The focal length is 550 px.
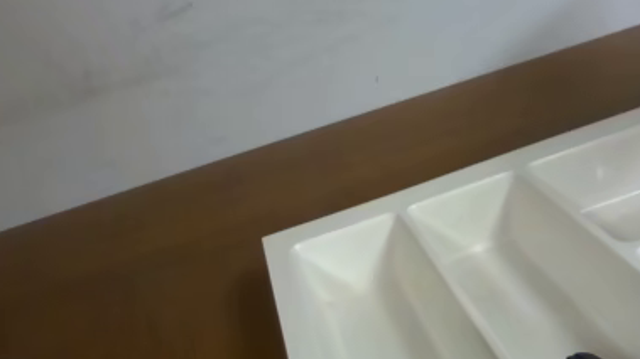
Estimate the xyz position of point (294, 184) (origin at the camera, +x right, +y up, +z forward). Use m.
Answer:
(-0.025, -0.005, 0.522)

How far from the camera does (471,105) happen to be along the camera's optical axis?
1.866 ft

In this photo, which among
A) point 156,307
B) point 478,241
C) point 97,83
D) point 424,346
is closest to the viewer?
point 424,346

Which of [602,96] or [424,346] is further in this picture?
[602,96]

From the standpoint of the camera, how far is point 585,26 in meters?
0.62

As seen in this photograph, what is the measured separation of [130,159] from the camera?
598 millimetres

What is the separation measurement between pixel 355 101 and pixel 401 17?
0.10 m

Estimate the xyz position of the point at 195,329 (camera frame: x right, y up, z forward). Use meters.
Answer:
(-0.088, -0.105, 0.380)

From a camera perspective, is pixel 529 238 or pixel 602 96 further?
pixel 602 96

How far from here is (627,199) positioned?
382 millimetres

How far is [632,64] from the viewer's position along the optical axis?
55.2 cm

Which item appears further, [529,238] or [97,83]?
[97,83]

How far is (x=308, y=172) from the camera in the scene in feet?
1.75

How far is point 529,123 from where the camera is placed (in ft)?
1.65

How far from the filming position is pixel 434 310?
0.32 m

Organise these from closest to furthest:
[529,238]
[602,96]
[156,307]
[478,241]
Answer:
[529,238] → [478,241] → [156,307] → [602,96]

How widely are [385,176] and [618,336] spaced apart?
0.809 ft

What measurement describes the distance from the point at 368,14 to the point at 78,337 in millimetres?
413

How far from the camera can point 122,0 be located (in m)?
0.53

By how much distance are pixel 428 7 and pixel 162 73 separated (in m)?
0.29

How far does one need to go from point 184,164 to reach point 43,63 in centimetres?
17.5

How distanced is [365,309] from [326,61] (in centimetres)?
31.3

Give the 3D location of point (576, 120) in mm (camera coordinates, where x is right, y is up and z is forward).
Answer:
(225, 52, 488)
